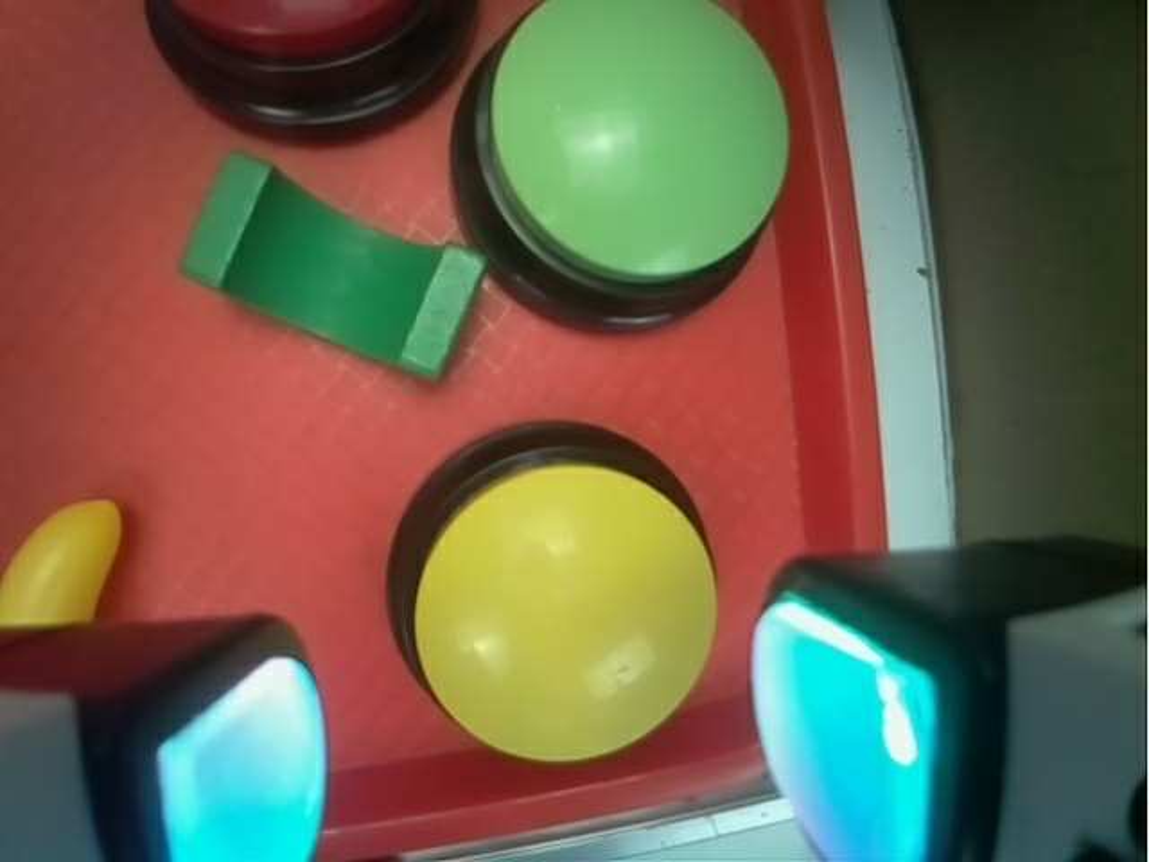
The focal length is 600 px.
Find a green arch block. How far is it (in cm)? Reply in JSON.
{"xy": [331, 268], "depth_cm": 14.3}
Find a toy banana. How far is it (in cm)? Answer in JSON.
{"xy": [63, 557], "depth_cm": 13.6}
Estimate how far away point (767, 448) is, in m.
0.175
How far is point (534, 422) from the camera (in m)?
0.158
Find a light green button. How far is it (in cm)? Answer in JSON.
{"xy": [638, 139], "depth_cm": 12.8}
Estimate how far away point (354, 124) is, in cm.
14.9
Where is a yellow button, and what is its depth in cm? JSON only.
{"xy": [562, 611], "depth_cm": 13.2}
